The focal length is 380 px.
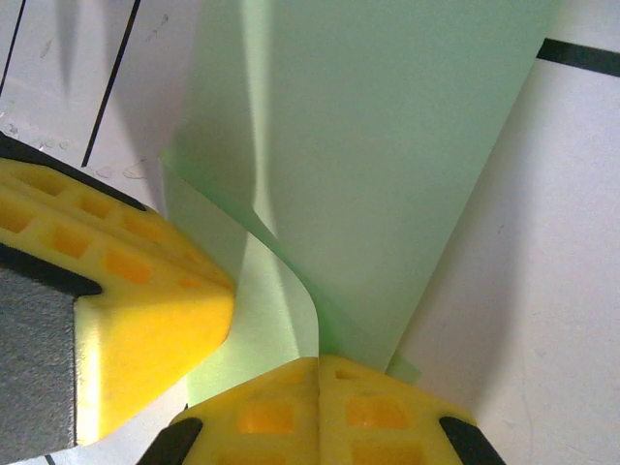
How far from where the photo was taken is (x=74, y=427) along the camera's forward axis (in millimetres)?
74

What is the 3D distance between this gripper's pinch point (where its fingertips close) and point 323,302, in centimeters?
1.8

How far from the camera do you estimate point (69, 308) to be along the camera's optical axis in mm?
64

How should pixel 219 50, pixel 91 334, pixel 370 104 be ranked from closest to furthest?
1. pixel 91 334
2. pixel 370 104
3. pixel 219 50

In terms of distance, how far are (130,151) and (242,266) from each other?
7.1 cm

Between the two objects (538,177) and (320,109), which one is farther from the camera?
(320,109)

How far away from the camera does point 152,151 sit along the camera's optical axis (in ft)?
0.444

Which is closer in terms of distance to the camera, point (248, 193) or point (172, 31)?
point (248, 193)

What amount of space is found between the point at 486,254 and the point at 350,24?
66 millimetres

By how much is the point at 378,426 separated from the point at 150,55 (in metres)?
0.141

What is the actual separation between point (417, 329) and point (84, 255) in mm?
70

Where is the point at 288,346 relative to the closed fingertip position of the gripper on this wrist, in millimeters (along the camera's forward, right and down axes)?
(7, -8, -6)

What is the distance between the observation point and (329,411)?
65 millimetres

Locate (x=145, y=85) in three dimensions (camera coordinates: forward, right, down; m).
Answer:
(0.139, -0.060, -0.055)

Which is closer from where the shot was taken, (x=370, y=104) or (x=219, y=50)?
(x=370, y=104)

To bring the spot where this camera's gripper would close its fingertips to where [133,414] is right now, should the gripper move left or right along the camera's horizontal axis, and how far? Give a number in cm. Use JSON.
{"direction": "left", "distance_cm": 4.0}

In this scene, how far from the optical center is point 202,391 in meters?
0.115

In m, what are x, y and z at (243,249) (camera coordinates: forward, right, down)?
(0.109, -0.019, 0.004)

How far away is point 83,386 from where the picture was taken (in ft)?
0.231

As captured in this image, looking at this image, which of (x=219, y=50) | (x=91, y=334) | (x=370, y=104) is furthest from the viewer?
(x=219, y=50)

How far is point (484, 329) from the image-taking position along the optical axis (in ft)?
0.253

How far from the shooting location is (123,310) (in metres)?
0.069

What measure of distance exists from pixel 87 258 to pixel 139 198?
69 millimetres

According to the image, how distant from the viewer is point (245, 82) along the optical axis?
114mm

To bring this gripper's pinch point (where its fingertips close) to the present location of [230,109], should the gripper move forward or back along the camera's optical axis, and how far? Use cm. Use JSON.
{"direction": "forward", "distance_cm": 2.4}

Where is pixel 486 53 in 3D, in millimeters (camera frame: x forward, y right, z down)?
(79, 37, -38)

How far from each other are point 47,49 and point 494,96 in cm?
20.1
